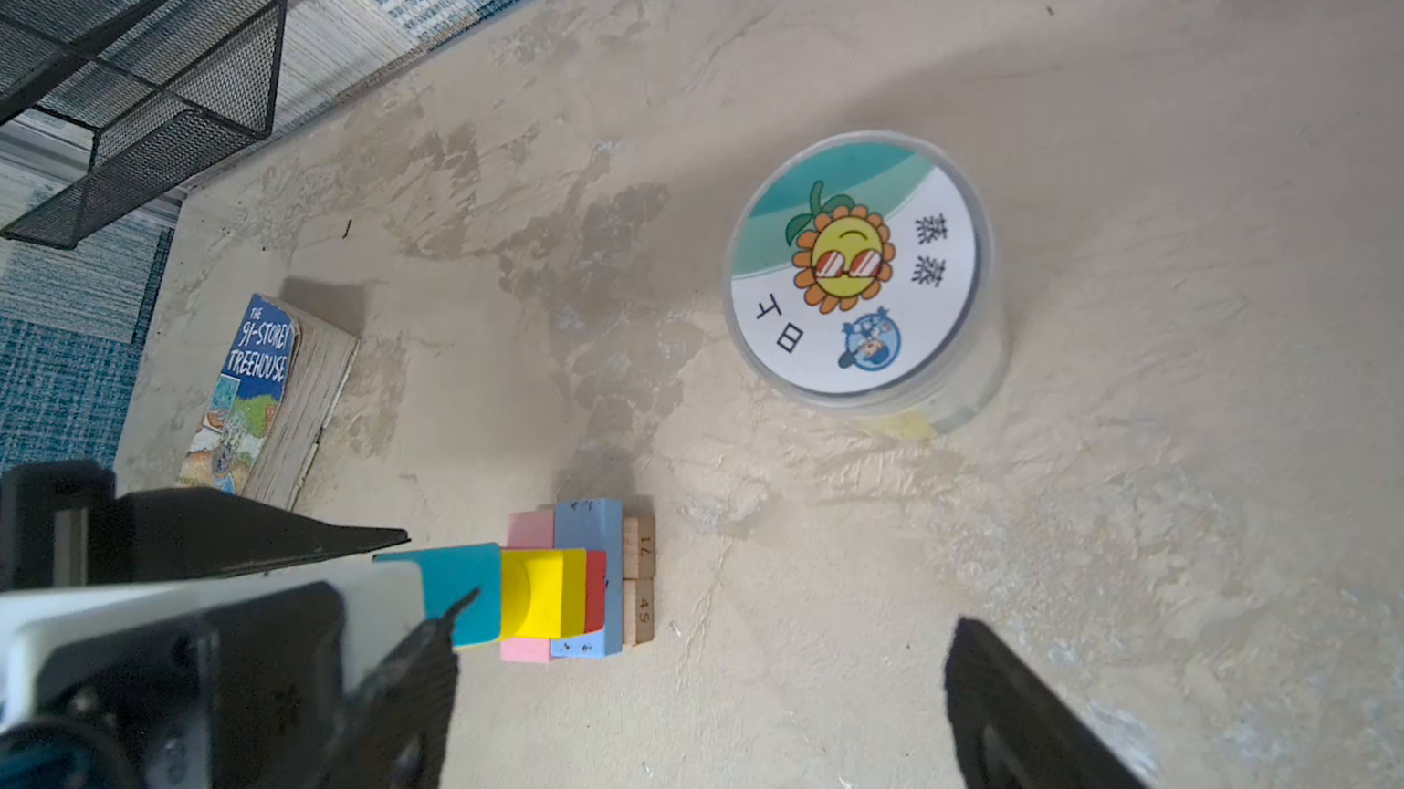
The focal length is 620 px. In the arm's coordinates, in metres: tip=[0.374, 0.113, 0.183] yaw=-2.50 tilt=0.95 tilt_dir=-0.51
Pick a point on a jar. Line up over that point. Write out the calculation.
Jar: pixel (858, 266)
Going straight down, the gripper lands at: (920, 606)
Offset right in the picture ≈ 0.012 m, after correcting for the viewing angle (in raw pixels, the point is left of the landing spot)
Offset up in the picture ≈ 0.092 m
Picture right, in the arm's axes = (cos(yaw), sin(yaw)) = (cos(-2.50), sin(-2.50)) = (-0.801, -0.598)
Picture up, in the arm's axes = (-sin(yaw), cos(yaw)) = (0.598, -0.801)
Move = offset right × picture right + offset up × picture up = 0.012 × (-0.801, -0.598) + 0.092 × (0.598, -0.801) = (0.045, -0.081) m
New position = tip + move = (0.374, 0.113) + (0.045, -0.081) = (0.419, 0.032) m
Distance to move = √(0.045² + (-0.081)²) = 0.093 m
Lined up already (within 0.02 m)? 0.093 ≥ 0.02, so no
